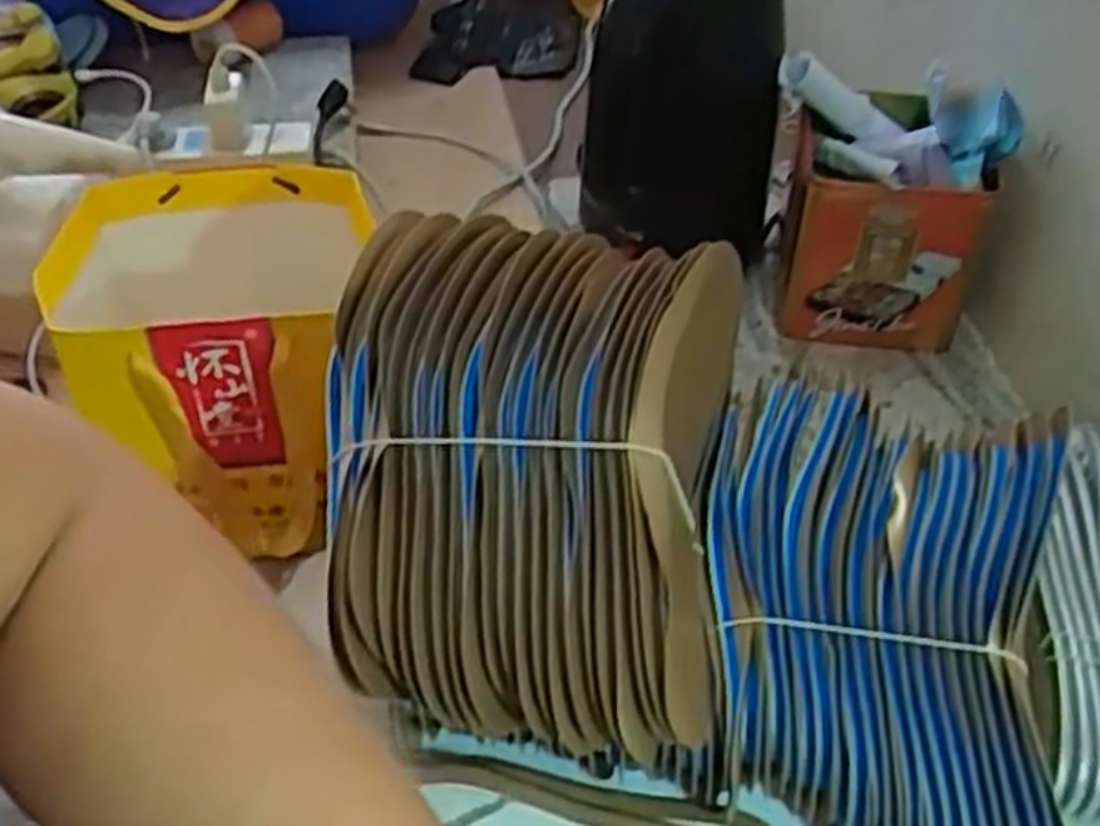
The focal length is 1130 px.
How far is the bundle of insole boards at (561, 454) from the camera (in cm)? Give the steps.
Edge pixels: (568, 230), (572, 756)
True span: about 25.8 cm
Span in the image = sqrt((572 - 568)^2 + (756 - 230)^2) = 526 px
Distance = focal length * true span / span in the image = 1130 * 25.8 / 526 = 55.4 cm
